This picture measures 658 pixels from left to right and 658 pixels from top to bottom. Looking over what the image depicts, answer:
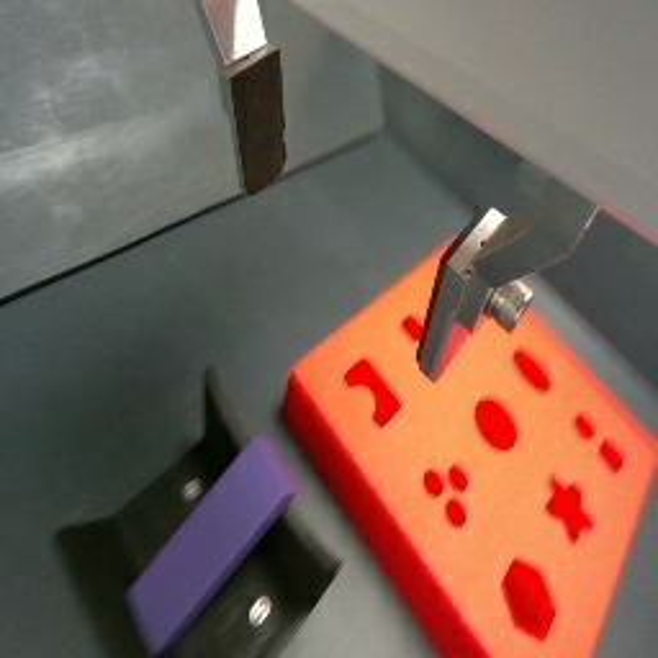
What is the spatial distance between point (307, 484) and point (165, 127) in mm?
291

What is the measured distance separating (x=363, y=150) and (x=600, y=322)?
33.9 cm

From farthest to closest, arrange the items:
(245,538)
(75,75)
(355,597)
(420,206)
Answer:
(420,206) > (75,75) > (355,597) > (245,538)

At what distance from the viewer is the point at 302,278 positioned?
1.357ft

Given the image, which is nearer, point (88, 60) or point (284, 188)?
point (88, 60)

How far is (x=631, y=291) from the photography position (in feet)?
1.46

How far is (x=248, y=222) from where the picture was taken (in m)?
0.44

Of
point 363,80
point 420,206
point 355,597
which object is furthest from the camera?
point 363,80

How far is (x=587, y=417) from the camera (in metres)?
0.34

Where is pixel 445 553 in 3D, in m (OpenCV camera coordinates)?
(0.079, 0.108, 0.255)

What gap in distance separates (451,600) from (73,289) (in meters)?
0.34

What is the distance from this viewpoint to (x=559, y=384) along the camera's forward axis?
0.35 m

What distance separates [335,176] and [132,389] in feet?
1.05

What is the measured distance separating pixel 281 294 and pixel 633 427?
1.081 feet

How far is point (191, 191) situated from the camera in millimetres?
410

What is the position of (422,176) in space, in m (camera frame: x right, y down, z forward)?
(0.143, -0.162, 0.565)

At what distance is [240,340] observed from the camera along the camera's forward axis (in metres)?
0.36

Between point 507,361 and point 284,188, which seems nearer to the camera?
point 507,361

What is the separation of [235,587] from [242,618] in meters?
0.01

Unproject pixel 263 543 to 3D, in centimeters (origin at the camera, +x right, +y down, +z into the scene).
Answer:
(-4.0, 11.0, 27.3)

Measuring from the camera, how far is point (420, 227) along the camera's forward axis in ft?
1.66

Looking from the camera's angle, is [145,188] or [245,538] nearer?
[245,538]

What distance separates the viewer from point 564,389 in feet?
1.16
